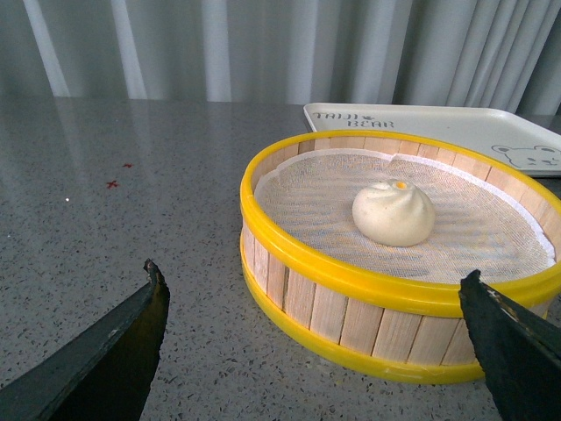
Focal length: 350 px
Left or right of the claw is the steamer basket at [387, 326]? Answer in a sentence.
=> In the photo, the steamer basket is found to the right of the gripper.
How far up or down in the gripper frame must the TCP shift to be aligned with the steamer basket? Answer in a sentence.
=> From the hand camera's perspective, the steamer basket is offset from the gripper centerline by 6.5 centimeters down.
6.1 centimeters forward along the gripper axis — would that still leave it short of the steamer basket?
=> No
